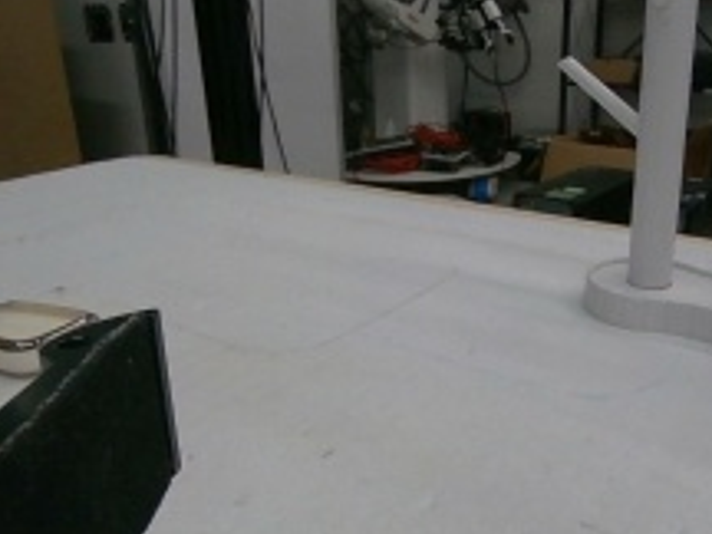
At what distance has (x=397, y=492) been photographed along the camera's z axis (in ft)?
0.67

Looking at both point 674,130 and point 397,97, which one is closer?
point 674,130

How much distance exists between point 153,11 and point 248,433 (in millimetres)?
2288

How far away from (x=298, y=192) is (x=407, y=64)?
9.379 feet

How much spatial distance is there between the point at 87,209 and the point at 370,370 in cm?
35.4

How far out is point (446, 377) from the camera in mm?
270

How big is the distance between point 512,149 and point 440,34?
72.2 centimetres

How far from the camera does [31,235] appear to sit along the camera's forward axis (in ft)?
1.64

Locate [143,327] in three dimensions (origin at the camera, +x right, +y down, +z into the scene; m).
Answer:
(-0.026, 0.008, 0.090)

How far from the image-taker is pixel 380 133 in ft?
11.45

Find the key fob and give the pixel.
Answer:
(4,327)

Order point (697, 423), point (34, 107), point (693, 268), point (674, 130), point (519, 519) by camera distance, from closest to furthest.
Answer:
point (519, 519) → point (697, 423) → point (674, 130) → point (693, 268) → point (34, 107)

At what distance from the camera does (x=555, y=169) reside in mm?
2767

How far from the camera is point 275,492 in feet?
0.69

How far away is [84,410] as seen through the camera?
7.6 cm

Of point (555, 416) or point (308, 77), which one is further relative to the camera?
point (308, 77)

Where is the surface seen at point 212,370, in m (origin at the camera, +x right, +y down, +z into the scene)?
(-0.056, 0.042, 0.290)

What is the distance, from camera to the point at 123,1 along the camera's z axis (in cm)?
236.8
